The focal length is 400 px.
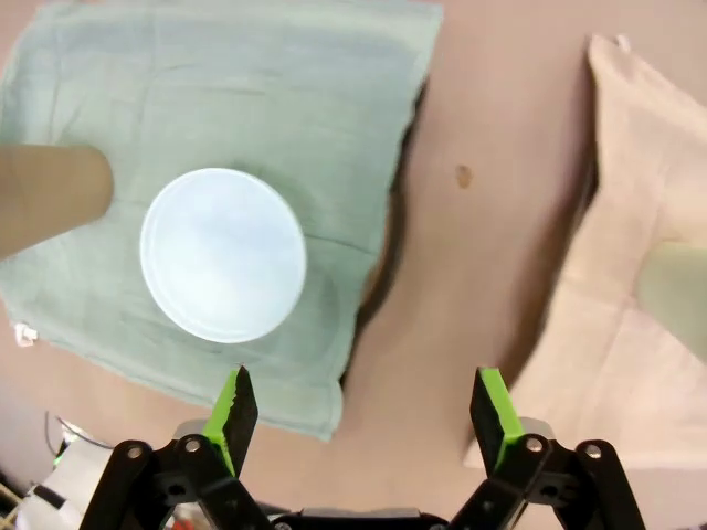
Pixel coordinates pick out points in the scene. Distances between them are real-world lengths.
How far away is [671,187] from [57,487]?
79.0 cm

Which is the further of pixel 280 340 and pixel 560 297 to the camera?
pixel 280 340

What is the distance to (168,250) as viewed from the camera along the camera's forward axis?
246mm

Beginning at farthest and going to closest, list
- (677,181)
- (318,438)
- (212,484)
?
(318,438) → (677,181) → (212,484)

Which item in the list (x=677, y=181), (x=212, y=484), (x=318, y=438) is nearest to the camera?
(x=212, y=484)

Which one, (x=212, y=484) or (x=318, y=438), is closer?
(x=212, y=484)

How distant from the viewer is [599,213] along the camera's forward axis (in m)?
0.250

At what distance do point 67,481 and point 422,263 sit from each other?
1.908 ft

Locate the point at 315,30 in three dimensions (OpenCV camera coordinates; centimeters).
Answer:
(-2.9, -16.5, 23.7)

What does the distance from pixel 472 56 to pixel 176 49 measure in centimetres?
22.4

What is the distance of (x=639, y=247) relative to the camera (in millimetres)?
261

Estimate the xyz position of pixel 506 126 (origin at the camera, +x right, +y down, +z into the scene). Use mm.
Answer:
(104, -104, 258)

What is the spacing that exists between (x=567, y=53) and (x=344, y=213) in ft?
0.681

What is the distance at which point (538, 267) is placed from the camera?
0.282m

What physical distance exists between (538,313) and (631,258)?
8.8cm

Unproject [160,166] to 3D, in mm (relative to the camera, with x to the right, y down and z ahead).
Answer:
(-155, -84, 282)

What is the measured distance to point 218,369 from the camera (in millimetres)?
310

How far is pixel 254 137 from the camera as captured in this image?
10.67 inches

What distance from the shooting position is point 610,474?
0.083 meters

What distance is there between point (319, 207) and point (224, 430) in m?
0.202

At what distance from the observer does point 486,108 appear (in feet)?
0.841

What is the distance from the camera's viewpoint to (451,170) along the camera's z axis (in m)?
0.271
